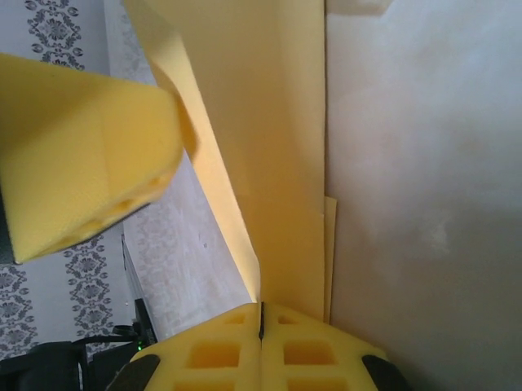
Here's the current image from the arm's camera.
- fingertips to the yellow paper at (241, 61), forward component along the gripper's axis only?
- 0.007 meters.
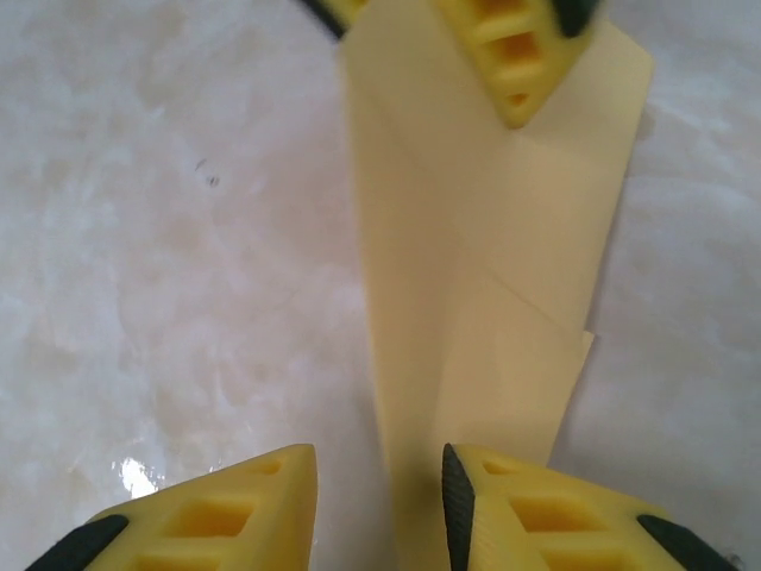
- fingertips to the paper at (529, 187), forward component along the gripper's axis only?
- 0.059 meters.
